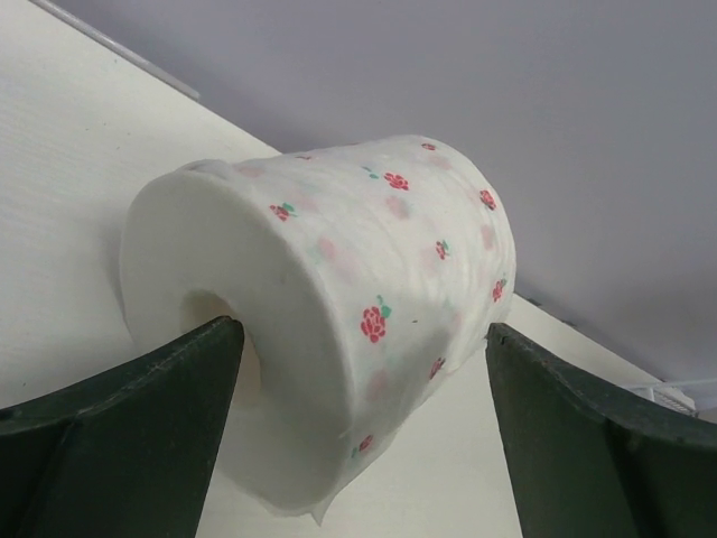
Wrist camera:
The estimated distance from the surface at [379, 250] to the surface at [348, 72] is 119mm.
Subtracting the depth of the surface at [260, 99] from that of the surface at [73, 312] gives -63mm.
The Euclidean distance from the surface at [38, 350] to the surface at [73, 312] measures 16mm.
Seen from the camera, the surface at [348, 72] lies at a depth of 217mm.
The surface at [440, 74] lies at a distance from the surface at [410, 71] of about 14mm.
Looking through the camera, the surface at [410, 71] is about 214mm away.
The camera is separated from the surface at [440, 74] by 214mm.
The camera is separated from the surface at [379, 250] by 132mm.
